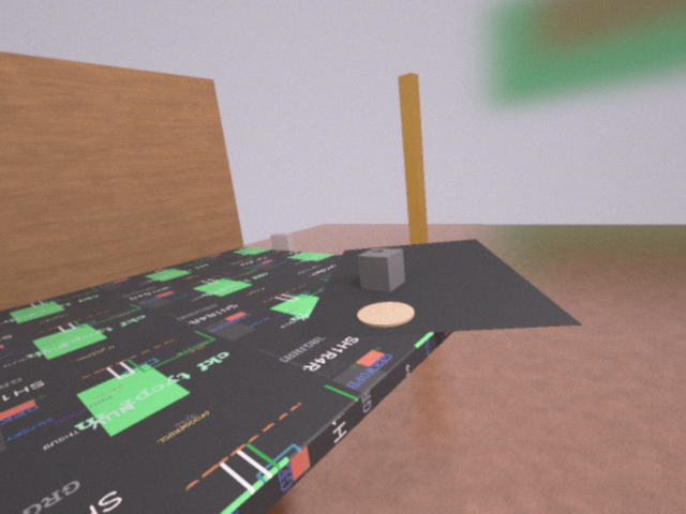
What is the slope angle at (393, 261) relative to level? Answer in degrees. 89
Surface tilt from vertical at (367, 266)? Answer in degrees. 0
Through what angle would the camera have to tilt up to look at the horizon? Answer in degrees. 13
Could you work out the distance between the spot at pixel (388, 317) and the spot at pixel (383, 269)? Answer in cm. 13.8
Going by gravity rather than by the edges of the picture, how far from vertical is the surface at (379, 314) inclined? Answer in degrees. 90
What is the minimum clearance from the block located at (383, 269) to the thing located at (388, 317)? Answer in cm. 6.3
